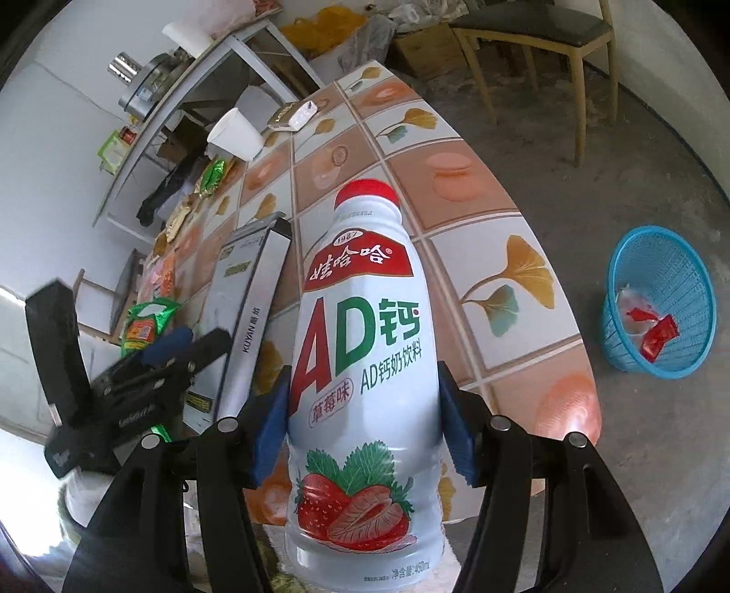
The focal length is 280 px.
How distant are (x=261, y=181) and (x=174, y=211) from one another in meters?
0.33

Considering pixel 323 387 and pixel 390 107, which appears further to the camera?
pixel 390 107

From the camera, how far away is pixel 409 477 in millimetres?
84

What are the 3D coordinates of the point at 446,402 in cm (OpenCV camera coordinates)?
(3.1, 3.7, 9.6)

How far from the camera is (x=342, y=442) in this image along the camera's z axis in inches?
3.40

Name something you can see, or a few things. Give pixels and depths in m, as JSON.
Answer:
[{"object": "bottle", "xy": [365, 365], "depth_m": 0.097}]

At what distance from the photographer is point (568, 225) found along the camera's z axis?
543 mm

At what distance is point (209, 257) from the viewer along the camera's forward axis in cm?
33.7

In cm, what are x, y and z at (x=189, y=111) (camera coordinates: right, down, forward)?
(-128.5, -141.8, 143.0)

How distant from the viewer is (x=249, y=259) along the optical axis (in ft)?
0.73

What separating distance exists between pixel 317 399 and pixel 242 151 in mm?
445

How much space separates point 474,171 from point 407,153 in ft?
0.20

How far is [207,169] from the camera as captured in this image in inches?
17.59

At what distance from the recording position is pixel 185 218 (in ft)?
1.61

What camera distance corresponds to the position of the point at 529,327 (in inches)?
5.14

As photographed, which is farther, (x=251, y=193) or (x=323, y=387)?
(x=251, y=193)

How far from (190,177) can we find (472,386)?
146.2 centimetres
